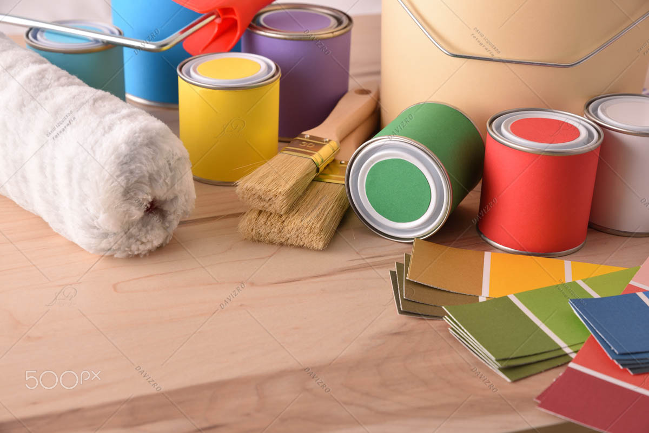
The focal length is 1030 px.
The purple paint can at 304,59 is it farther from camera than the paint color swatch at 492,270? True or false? true
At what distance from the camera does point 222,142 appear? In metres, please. 0.762 metres.
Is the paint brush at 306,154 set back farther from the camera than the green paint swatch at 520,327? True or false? true
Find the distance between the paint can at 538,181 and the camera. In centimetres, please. I'd estimate 67.3 centimetres.
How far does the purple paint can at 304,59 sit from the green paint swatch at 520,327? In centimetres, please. Around 31.4 centimetres.
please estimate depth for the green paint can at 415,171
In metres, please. That's 0.694 metres.
